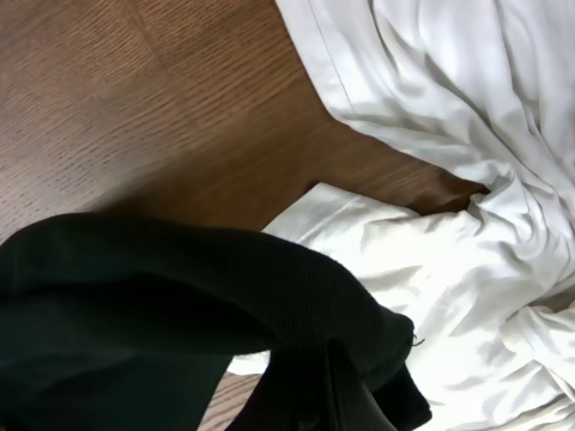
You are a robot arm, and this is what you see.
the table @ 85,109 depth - 24.4 cm
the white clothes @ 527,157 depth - 20.7 cm
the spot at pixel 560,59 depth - 19.3 cm
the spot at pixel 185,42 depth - 22.9 cm
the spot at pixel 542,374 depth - 24.7 cm
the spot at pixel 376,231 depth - 23.8 cm
